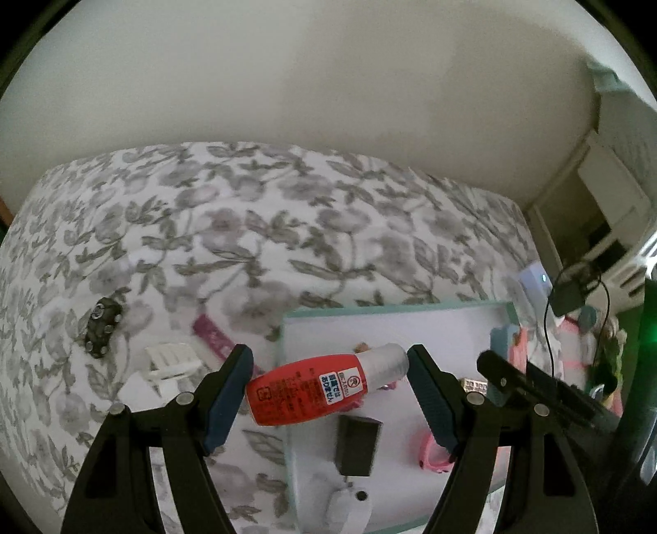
closest between the magenta strip at 214,335 and the small white plastic chair at 170,362:
The small white plastic chair.
viewer distance to point 376,402:
223 mm.
distance from camera to point 537,303:
306 mm.
point 294,401 distance to camera:
92 mm.
camera depth of point 320,456:
193 mm.
distance camera to point 475,191:
411 mm.
point 419,420 depth from viewpoint:
218 mm.
